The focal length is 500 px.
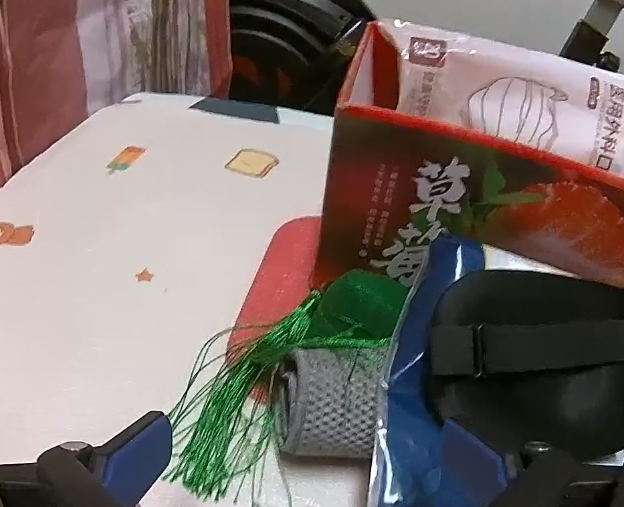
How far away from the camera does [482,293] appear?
0.707 feet

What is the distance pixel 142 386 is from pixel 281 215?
18.3 centimetres

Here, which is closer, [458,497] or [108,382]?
[458,497]

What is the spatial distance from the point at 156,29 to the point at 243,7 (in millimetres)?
331

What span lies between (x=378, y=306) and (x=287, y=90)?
2.552ft

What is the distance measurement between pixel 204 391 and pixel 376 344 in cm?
9.6

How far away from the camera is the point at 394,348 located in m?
0.221

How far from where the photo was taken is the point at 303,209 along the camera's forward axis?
0.400 m

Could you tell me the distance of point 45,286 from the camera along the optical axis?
300 mm

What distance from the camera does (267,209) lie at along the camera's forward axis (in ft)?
1.286

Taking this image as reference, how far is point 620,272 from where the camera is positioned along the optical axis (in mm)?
266

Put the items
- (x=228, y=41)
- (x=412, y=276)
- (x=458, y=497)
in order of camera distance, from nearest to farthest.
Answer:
(x=458, y=497), (x=412, y=276), (x=228, y=41)

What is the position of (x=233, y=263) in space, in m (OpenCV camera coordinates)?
(-0.053, 0.006, 0.340)

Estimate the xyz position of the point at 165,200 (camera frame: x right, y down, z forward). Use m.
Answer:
(-0.117, -0.043, 0.388)

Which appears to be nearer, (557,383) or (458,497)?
(458,497)

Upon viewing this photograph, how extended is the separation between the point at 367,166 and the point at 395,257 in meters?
0.061

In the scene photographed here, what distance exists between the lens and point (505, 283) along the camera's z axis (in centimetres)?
21.9

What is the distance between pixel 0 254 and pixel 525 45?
1147 millimetres

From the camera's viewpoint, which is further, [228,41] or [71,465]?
[228,41]

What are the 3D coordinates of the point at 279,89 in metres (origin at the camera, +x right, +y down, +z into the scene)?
(-0.062, -0.321, 0.940)

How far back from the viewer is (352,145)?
257mm

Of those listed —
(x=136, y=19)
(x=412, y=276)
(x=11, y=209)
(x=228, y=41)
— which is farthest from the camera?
(x=228, y=41)

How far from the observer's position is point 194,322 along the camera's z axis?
294mm
